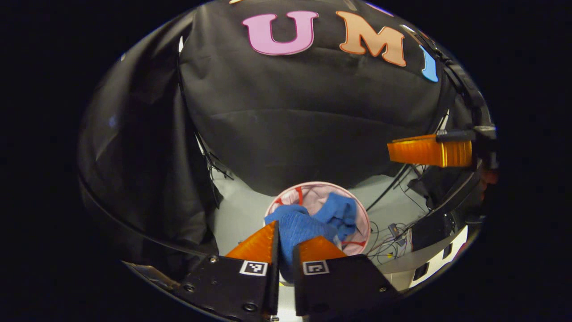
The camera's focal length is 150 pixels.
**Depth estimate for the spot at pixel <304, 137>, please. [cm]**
60.5 cm

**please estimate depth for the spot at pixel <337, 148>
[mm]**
634 mm

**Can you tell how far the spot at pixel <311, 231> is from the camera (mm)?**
123 mm

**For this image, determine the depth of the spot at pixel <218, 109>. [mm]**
537 mm

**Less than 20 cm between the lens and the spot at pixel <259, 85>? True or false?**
False

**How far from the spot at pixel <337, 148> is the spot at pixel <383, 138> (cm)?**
25.1 cm

